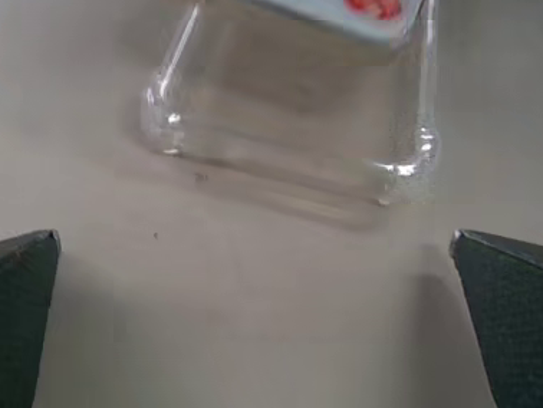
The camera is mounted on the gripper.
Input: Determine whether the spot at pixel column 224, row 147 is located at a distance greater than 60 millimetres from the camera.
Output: yes
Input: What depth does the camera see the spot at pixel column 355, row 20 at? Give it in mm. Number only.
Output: 104
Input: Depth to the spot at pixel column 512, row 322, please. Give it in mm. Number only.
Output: 86
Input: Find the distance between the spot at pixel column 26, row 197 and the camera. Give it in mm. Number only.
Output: 103
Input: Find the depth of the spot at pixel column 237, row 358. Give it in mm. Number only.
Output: 97
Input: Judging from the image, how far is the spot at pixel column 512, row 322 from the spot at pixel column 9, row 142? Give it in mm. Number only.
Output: 94
